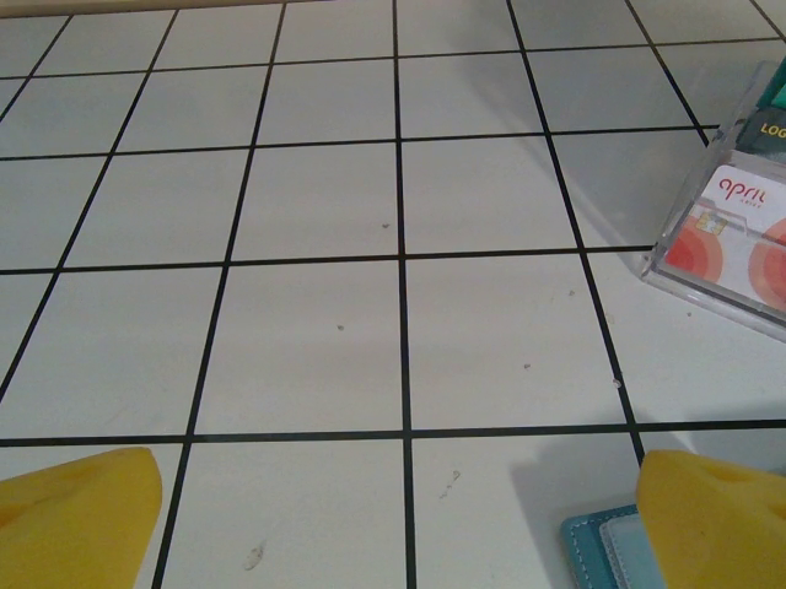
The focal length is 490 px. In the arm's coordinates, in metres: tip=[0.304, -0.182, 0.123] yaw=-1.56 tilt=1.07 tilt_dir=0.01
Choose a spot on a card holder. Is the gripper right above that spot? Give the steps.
Card holder: pixel (608, 557)
Going straight down, the gripper lands at: (400, 553)
Offset right in the picture ≈ 0.079 m
Offset up in the picture ≈ -0.003 m
Picture right, in the arm's axes = (cos(yaw), sin(yaw)) = (cos(-1.56), sin(-1.56)) = (0.011, -1.000)
Picture up, in the arm's axes = (-sin(yaw), cos(yaw)) = (1.000, 0.011)
Move = offset right * picture right + offset up * picture up = 0.079 * (0.011, -1.000) + (-0.003) * (1.000, 0.011) = (-0.002, -0.079) m
New position = tip + move = (0.304, -0.182) + (-0.002, -0.079) = (0.302, -0.261) m
Distance to move = sqrt((-0.002)^2 + (-0.079)^2) = 0.079 m
Lined up (within 0.02 m)? 0.079 >= 0.02, so no
